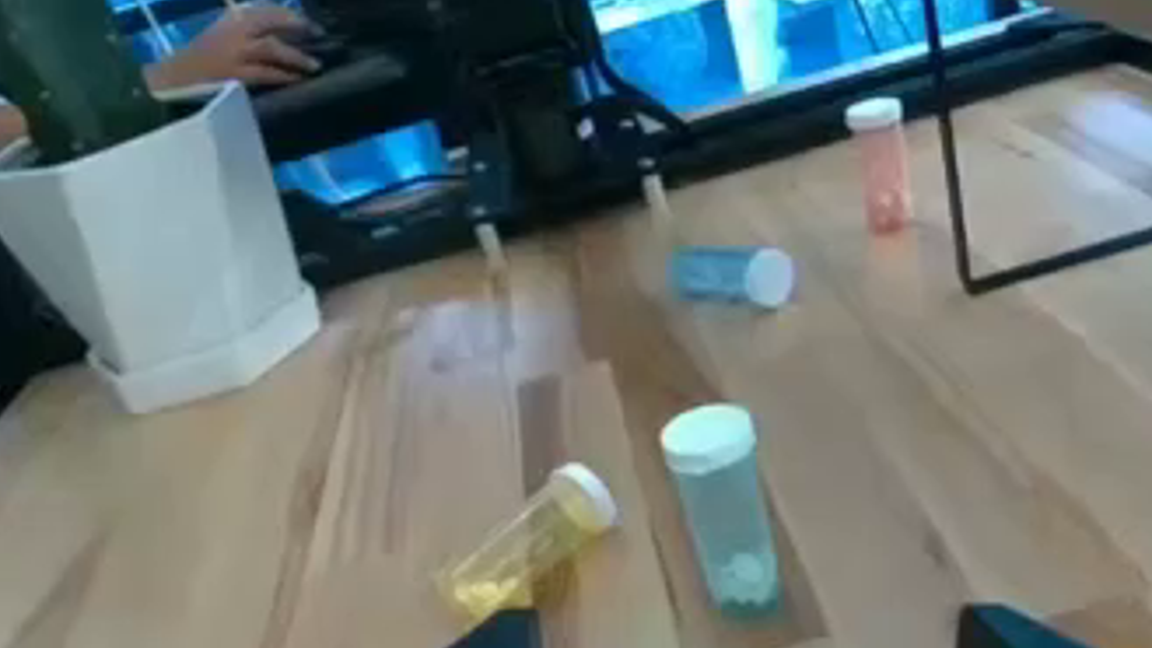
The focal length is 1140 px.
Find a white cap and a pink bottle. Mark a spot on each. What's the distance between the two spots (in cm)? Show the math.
White cap: at (712, 436), depth ≈ 32.0 cm
Pink bottle: at (873, 117), depth ≈ 57.7 cm
Offset across the image ≈ 19.1 cm
Depth offset = 57.7 − 32.0 = 25.7 cm
Distance = √(offset across the image² + depth offset²) = √(19.1² + 25.7²) = 32.0 cm
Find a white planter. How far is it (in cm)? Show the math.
Location: (141, 229)
Opposite edges: (112, 153), (193, 396)
Size in pixels = √((193 − 112)² + (396 − 153)²) = 256 px
True size ≈ 12.9 cm
Distance from the camera = focal length × true size / size in pixels = 1140 × 12.9 / 256 = 57.4 cm
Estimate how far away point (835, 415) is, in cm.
42.9
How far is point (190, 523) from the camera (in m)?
0.484
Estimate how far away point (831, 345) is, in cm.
48.1
